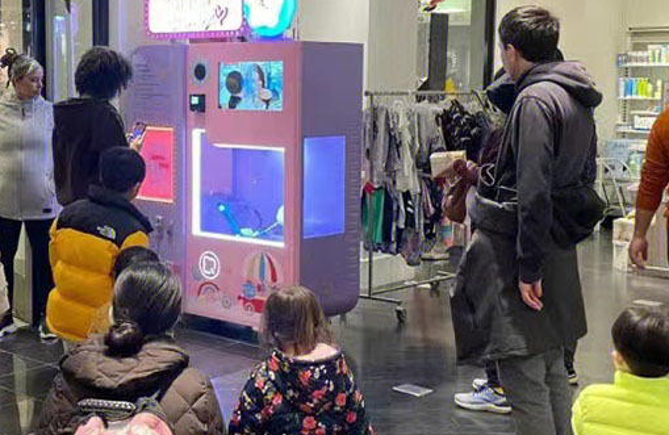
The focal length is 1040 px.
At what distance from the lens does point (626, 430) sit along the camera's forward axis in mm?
2712

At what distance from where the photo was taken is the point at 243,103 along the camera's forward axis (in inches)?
223

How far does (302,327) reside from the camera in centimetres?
284

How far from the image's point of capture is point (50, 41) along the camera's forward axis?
6159mm

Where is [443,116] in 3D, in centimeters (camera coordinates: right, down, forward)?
(67, -63, 663)

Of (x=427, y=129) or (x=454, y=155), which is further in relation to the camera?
(x=427, y=129)

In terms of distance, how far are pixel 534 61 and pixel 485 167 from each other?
39 cm

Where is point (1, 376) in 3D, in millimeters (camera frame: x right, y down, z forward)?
(-1690, 812, 5135)

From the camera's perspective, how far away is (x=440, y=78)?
9.17 meters

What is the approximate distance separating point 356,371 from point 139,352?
3177 mm

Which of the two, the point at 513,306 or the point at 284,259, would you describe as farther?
the point at 284,259

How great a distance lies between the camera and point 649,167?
14.6 ft

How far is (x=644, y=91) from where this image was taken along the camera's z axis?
39.0ft

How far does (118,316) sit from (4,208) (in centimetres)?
347

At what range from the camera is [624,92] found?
12.1 metres

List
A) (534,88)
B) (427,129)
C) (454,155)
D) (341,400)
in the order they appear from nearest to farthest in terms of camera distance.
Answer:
(341,400) < (534,88) < (454,155) < (427,129)

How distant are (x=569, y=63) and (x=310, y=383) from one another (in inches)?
59.3

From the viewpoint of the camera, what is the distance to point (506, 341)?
11.5 ft

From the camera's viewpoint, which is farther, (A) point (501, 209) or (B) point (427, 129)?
(B) point (427, 129)

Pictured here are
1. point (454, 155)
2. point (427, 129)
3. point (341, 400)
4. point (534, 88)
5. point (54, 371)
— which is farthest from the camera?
point (427, 129)

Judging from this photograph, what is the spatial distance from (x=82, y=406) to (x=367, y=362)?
3444 mm

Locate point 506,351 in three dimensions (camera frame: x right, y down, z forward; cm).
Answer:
(56, 44, 350)

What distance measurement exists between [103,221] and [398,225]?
3.14 meters
